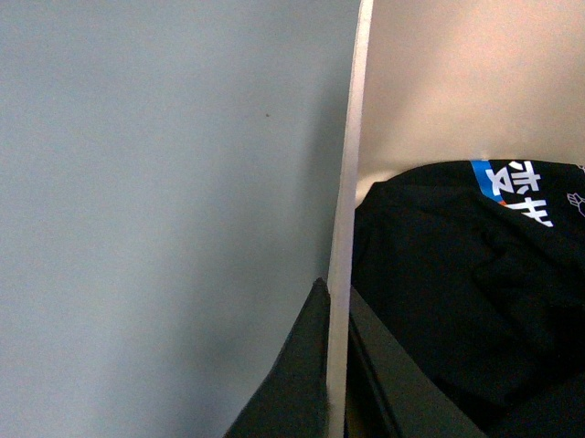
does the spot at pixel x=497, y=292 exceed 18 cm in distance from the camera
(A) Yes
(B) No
A
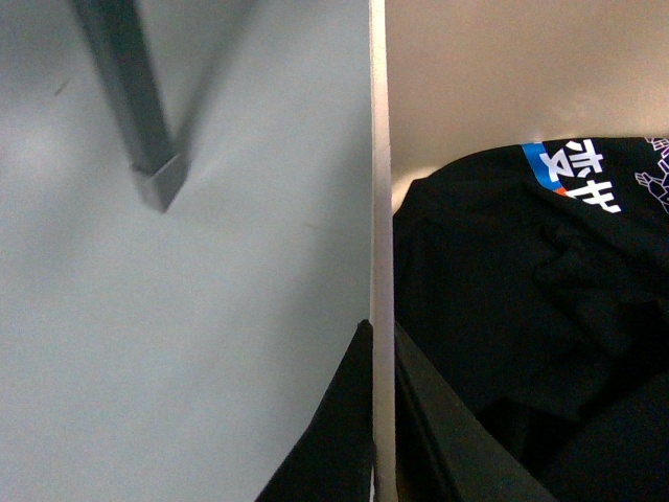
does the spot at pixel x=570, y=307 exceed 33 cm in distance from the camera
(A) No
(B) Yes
A
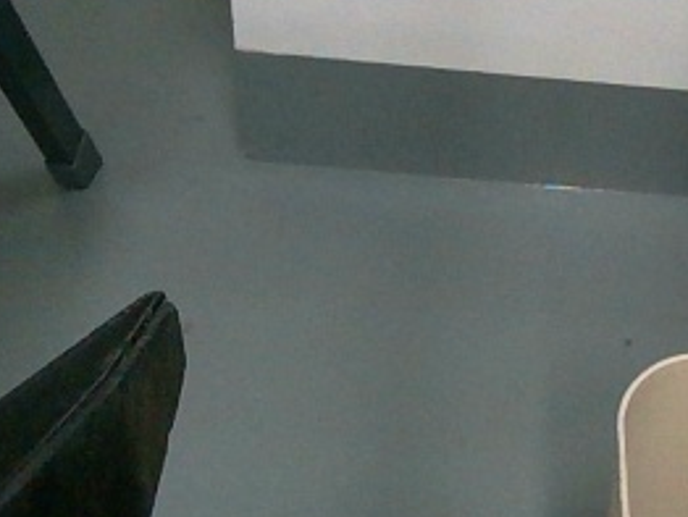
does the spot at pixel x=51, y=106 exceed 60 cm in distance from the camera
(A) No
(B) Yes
B
